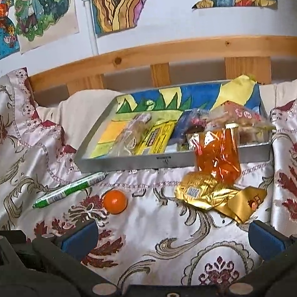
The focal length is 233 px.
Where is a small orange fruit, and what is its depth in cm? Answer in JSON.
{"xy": [115, 201], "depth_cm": 31.3}
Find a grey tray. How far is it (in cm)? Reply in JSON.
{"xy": [139, 163], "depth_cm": 38.8}
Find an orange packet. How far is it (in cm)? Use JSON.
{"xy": [217, 155], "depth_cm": 32.0}
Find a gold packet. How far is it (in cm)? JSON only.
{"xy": [214, 196], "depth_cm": 27.2}
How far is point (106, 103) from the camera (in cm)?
56.2
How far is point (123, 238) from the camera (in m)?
0.27
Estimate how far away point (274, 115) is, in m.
0.38
